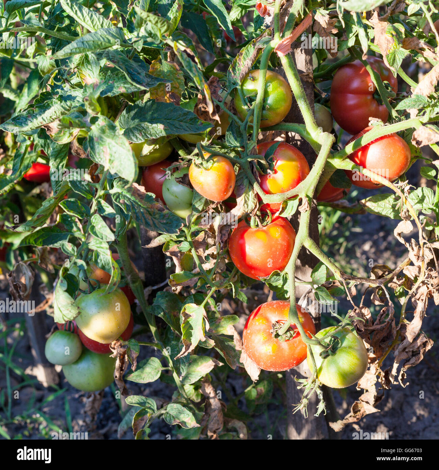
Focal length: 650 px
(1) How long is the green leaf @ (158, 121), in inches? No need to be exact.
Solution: 3 inches
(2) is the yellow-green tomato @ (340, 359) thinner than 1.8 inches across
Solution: no
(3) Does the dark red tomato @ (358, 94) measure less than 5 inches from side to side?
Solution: yes
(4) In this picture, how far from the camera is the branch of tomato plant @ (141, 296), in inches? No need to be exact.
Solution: 30 inches
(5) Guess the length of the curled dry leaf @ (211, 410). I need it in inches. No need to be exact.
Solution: 3 inches
